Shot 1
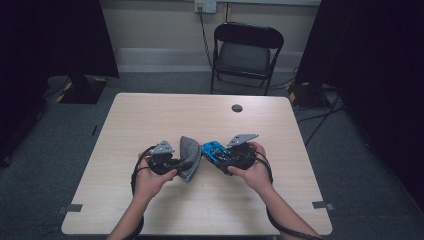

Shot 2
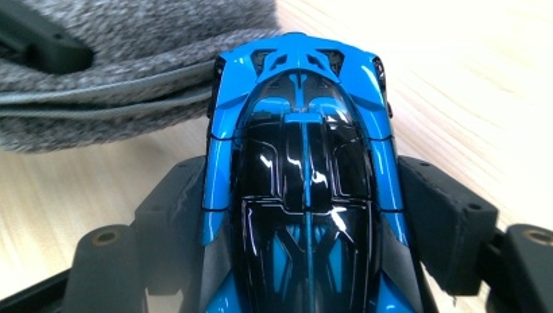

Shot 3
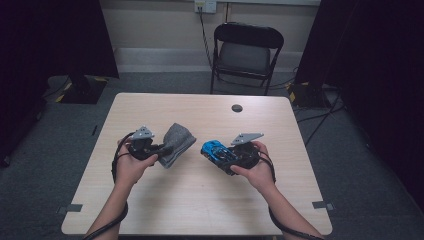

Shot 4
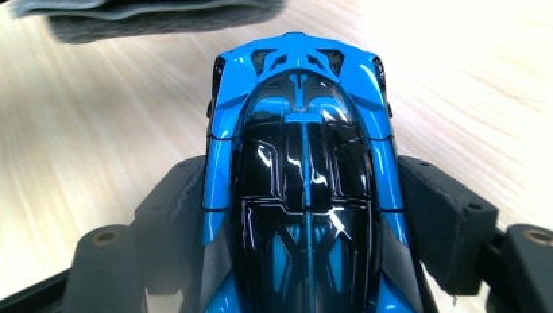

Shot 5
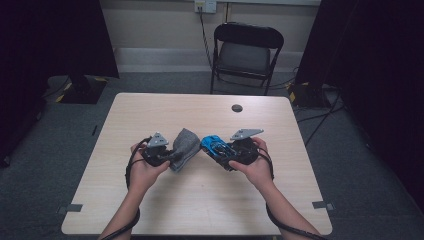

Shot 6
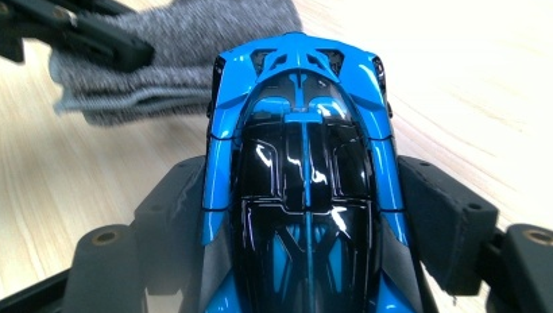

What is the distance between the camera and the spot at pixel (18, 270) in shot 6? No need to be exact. Maybe 19 centimeters.
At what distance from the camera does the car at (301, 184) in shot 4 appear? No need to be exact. Looks like 8 centimeters.
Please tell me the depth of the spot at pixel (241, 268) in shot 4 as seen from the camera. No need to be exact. It's roughly 8 centimeters from the lens.
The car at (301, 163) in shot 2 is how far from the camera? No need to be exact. The camera is 8 centimeters from the car at (301, 163) in shot 2.
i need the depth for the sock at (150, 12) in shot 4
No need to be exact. The sock at (150, 12) in shot 4 sits about 17 centimeters away.
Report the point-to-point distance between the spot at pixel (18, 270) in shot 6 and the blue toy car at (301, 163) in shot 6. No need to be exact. I'd say 23 centimeters.
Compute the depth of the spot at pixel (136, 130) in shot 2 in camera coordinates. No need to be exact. 15 centimeters, roughly.
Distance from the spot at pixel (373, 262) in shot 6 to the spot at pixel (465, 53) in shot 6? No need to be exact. The distance is about 27 centimeters.
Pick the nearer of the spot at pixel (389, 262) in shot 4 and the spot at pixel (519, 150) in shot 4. The spot at pixel (389, 262) in shot 4 is in front.
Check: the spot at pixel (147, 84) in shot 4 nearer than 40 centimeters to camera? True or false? True.
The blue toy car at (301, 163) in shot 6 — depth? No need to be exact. Around 8 centimeters.
